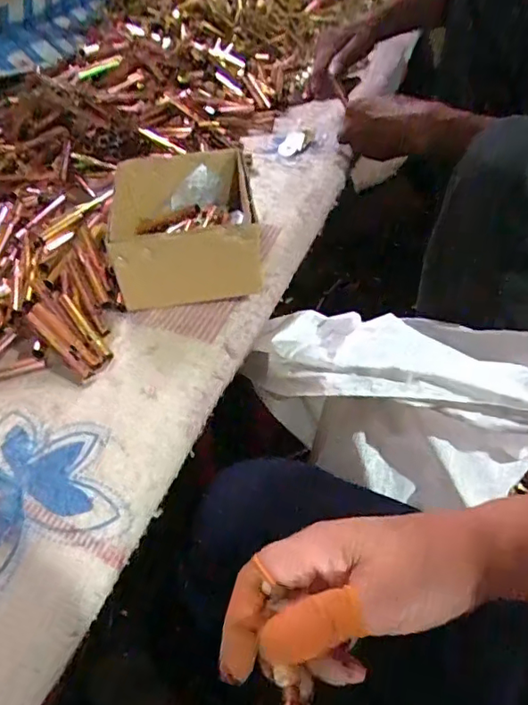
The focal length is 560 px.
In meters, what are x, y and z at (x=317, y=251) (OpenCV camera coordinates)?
(0.092, -0.175, 0.964)

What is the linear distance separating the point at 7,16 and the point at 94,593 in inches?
34.34

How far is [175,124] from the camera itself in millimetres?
707

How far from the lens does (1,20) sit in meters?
0.835

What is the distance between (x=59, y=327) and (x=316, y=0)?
3.298 ft

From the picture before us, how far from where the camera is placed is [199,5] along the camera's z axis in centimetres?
93.7

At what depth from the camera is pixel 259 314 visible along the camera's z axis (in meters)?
0.532

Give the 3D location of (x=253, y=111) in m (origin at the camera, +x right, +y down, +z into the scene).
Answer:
(-0.015, -0.354, 0.820)

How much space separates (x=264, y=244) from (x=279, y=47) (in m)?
0.602

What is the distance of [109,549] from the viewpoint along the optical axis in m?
0.357

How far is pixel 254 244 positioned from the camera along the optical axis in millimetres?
491

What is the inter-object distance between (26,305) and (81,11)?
0.808m

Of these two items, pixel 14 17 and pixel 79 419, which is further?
pixel 14 17

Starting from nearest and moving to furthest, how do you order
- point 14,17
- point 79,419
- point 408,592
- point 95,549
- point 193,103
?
point 408,592, point 95,549, point 79,419, point 193,103, point 14,17

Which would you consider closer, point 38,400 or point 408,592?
point 408,592

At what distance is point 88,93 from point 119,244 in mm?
345

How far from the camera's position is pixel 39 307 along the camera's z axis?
47.8cm

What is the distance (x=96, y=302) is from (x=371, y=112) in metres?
0.389

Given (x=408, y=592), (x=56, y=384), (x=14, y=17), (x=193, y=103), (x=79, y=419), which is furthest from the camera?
(x=14, y=17)

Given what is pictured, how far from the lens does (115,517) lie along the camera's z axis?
367mm

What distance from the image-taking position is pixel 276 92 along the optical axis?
873 mm

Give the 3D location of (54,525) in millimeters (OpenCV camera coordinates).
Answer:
(-134, 110, 356)
